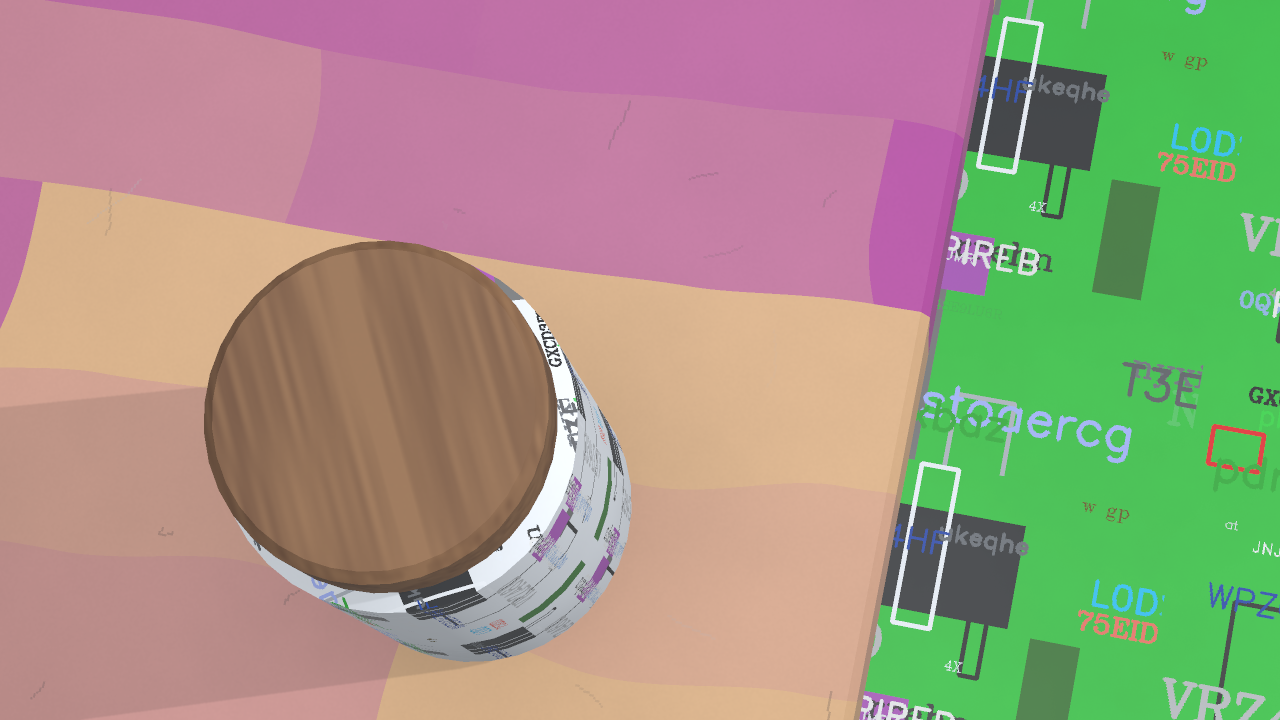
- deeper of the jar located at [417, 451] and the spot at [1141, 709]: The spot at [1141, 709]
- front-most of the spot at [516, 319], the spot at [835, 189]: The spot at [516, 319]
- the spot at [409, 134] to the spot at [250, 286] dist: 0.048 m
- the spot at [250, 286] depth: 0.570 m
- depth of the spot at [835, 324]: 0.554 m
